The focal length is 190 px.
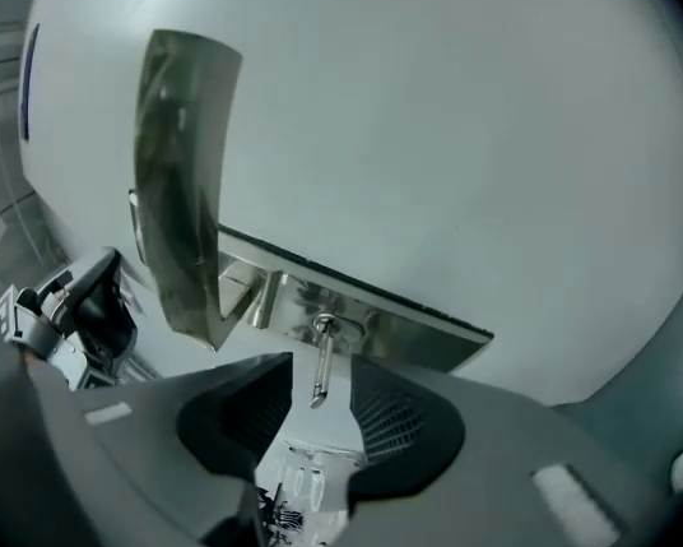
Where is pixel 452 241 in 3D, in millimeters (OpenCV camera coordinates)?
(66, -18, 105)

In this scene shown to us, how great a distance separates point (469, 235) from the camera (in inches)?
3.99

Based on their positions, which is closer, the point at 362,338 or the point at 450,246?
the point at 450,246

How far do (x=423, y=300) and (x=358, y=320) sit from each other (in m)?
0.049

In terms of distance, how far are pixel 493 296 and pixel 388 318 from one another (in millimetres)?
79

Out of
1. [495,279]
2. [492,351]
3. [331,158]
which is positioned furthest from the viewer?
[492,351]

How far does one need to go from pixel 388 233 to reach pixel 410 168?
0.037m

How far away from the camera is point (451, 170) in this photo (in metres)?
0.085

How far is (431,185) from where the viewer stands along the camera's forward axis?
91mm

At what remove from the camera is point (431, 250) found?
0.109m

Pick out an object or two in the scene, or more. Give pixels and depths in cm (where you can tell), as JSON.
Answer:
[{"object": "lever handle", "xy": [180, 170]}, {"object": "small metal key", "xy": [321, 366]}, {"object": "shiny lock plate", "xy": [402, 334], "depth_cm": 14.7}]

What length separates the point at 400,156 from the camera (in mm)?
85

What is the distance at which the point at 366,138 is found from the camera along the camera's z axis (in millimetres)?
82

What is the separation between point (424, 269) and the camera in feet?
0.380

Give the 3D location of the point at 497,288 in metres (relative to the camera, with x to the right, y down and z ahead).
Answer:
(0.110, 0.012, 0.116)

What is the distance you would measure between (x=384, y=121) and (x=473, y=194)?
2.40 inches

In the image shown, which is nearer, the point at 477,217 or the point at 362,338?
the point at 477,217

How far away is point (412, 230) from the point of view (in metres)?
0.104
